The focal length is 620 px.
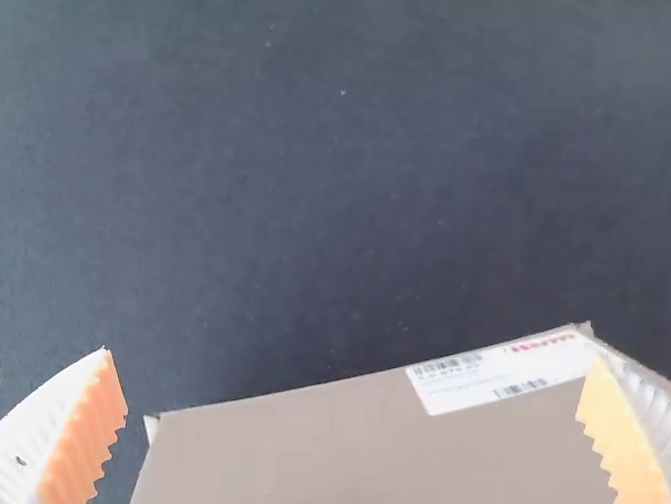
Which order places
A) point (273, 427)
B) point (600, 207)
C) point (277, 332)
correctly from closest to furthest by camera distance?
point (273, 427) → point (277, 332) → point (600, 207)

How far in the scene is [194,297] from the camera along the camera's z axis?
320 millimetres

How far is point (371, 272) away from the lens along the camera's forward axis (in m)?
0.33

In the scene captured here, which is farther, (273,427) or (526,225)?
(526,225)

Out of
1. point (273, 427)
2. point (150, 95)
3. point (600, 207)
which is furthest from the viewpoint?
point (150, 95)

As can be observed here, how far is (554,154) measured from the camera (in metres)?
0.35

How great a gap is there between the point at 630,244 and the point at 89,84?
1.178ft

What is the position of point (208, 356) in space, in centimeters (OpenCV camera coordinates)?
(-6.6, 5.4, 31.0)

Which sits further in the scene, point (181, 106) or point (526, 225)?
point (181, 106)

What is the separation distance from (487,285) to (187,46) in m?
0.24

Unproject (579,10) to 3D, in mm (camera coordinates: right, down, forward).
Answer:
(178, -180, 388)

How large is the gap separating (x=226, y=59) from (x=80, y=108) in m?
0.10

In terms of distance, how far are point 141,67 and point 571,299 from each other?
0.30 meters

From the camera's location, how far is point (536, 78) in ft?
1.20

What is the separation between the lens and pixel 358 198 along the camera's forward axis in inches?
13.30

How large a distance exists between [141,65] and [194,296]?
0.16m

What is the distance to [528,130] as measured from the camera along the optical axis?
0.35m

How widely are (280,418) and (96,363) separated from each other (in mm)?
97

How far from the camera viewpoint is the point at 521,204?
0.34 m

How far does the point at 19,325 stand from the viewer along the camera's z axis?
31.3 cm

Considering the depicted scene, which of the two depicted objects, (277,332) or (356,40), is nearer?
(277,332)

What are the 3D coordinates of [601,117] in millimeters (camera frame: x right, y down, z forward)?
(171, -89, 357)

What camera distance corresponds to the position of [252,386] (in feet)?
1.00
